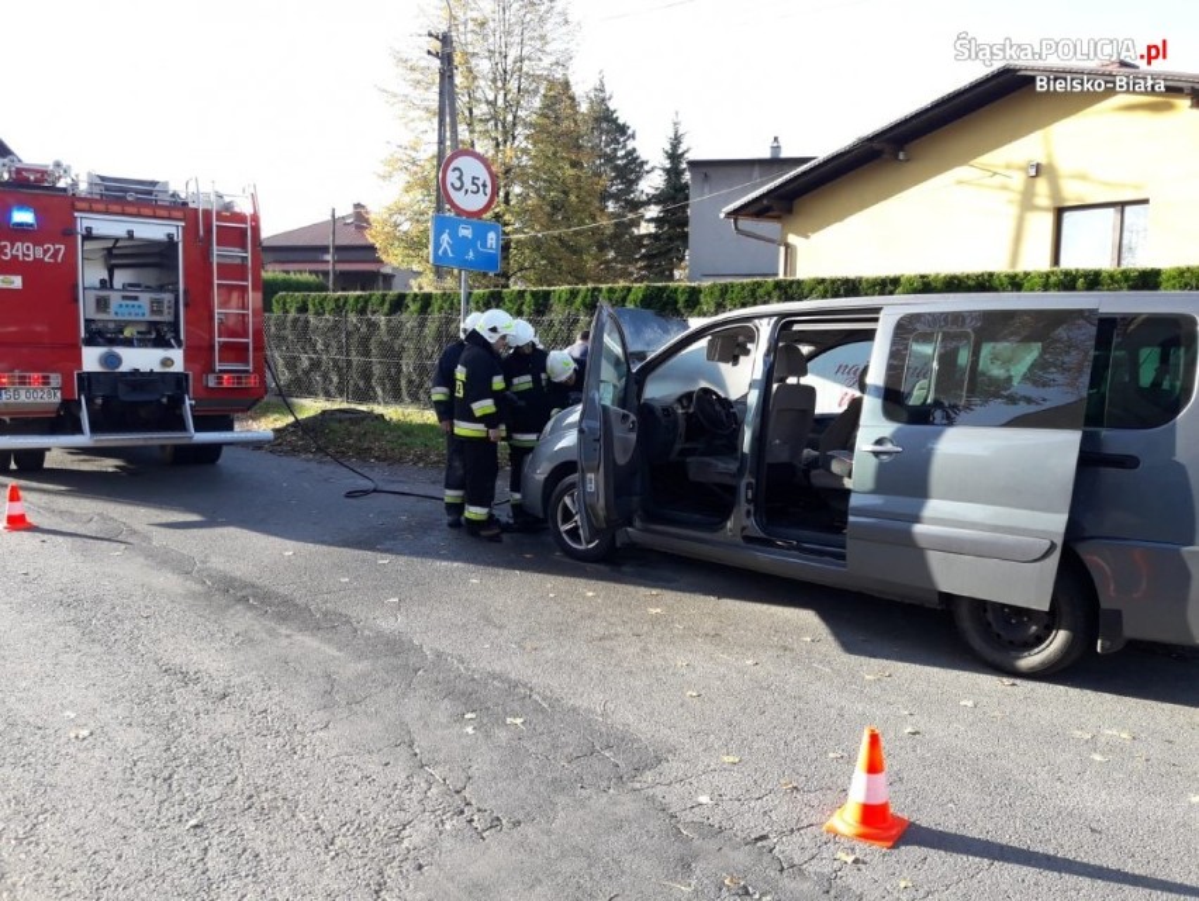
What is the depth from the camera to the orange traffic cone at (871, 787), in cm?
325.4
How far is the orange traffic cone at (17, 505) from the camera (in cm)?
773.0
